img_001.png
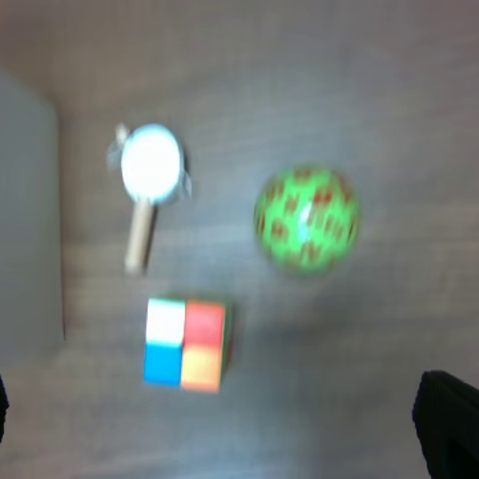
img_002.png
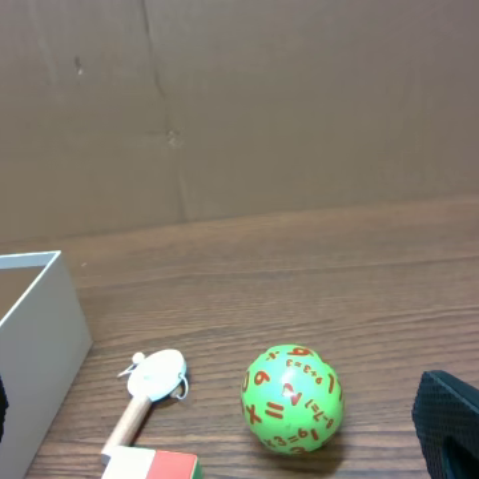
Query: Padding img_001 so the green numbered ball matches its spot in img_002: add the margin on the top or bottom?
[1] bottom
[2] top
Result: 2
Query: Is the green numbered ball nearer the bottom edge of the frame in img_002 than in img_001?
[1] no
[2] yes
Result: 2
